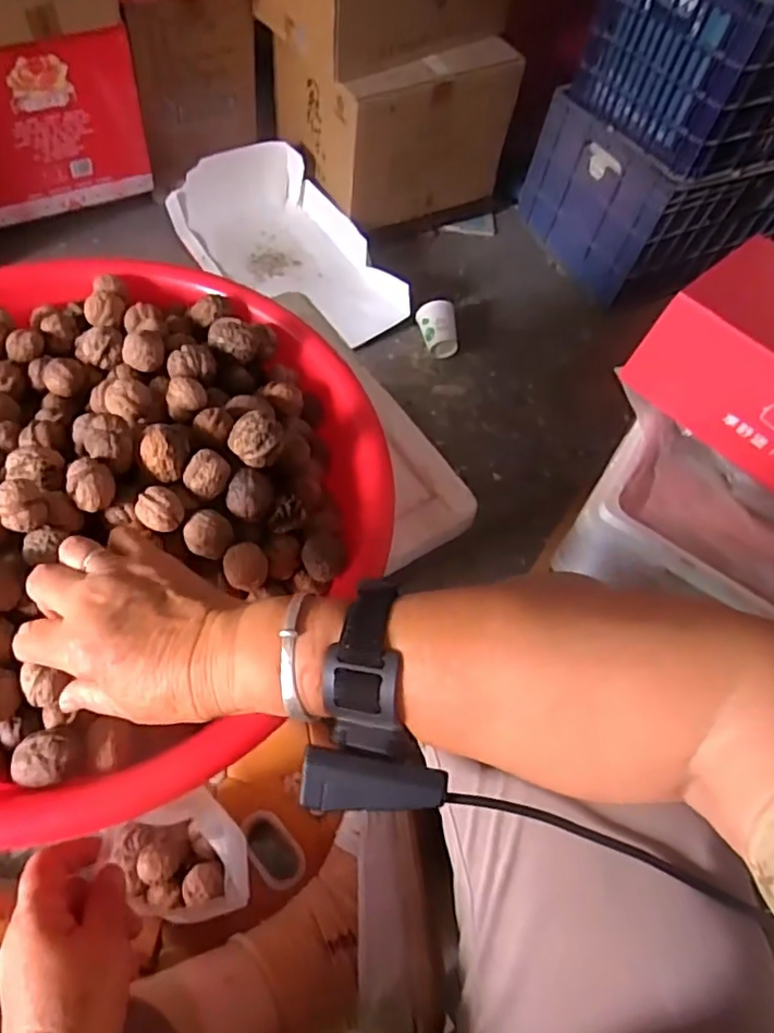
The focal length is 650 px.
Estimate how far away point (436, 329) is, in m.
1.185
